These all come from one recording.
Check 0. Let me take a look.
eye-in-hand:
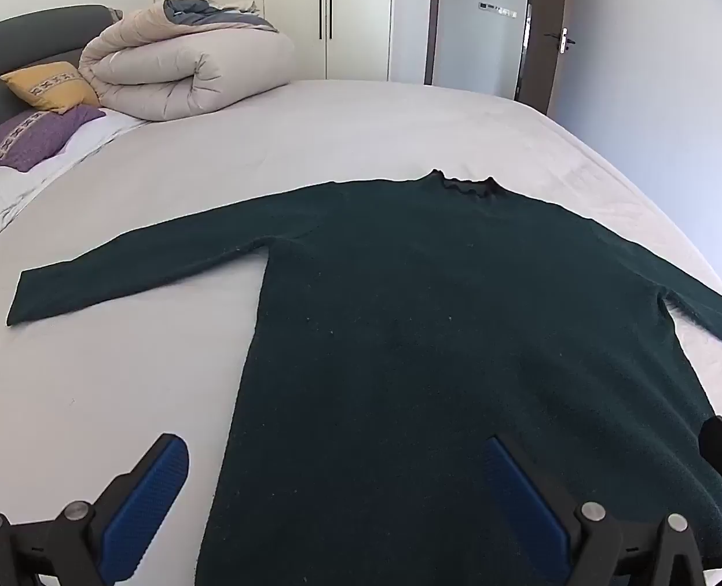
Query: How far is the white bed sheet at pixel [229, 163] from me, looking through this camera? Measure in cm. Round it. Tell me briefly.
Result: Maybe 54 centimeters.
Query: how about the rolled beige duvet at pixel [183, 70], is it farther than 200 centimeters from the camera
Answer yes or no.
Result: No.
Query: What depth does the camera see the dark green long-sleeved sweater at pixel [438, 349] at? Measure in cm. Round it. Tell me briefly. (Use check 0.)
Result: Around 27 centimeters.
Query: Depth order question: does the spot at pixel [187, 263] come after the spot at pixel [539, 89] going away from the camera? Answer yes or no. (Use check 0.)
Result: No.
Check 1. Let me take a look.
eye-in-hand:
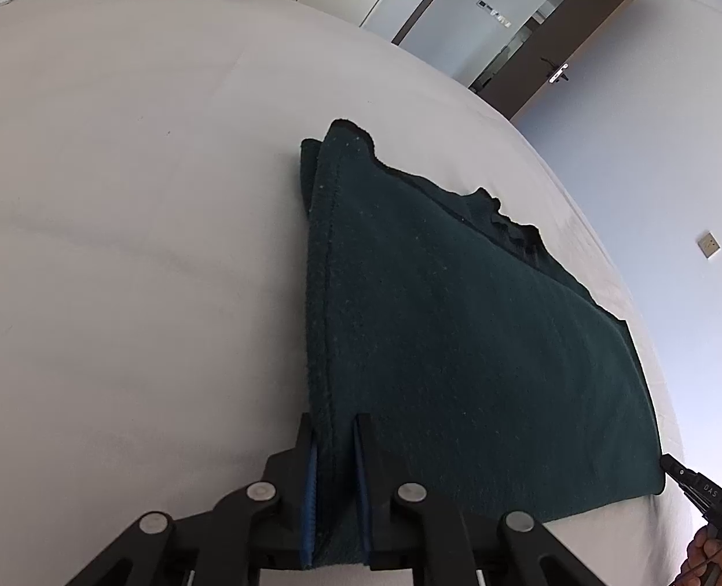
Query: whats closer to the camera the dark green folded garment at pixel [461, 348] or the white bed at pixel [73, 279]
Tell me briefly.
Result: The white bed is closer.
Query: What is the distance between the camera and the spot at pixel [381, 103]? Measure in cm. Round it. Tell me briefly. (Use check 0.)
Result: 93 centimeters or so.
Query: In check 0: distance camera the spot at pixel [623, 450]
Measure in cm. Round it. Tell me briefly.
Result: Approximately 20 centimeters.
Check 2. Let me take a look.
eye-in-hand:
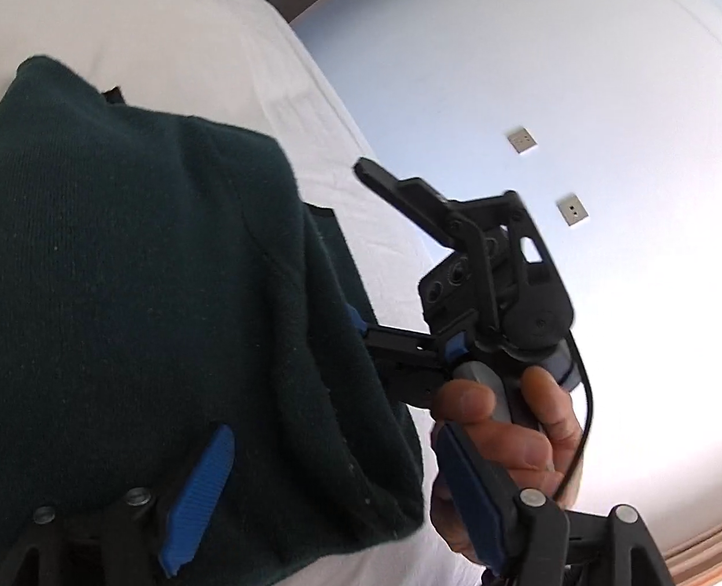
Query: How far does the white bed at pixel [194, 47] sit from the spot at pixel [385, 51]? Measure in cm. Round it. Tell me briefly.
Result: Straight line: 127 centimeters.
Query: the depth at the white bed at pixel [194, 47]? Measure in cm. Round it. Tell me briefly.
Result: Around 31 centimeters.
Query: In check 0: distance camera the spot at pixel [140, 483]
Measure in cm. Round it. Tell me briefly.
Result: Close to 7 centimeters.
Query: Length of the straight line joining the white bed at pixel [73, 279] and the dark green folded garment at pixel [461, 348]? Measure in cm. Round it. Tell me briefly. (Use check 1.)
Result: I'd say 17 centimeters.
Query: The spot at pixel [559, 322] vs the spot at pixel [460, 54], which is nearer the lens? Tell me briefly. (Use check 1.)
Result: The spot at pixel [559, 322] is nearer.
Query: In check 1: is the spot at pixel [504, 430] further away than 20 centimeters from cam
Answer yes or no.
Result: No.
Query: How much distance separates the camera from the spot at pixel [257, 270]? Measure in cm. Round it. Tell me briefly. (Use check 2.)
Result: 16 centimeters from the camera.
